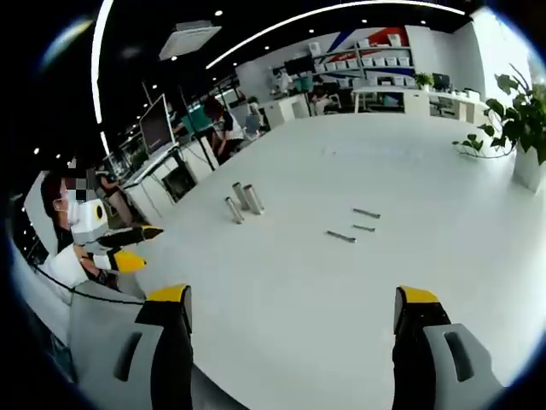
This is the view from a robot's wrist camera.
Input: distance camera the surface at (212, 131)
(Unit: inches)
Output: 86.8 in
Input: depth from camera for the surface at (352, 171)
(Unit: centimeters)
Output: 40.9 cm
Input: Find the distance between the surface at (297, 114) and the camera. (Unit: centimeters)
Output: 350.3 cm
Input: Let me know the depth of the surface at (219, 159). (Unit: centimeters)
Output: 226.5 cm
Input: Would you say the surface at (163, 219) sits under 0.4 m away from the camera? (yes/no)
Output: No
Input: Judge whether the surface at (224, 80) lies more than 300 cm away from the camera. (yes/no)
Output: Yes
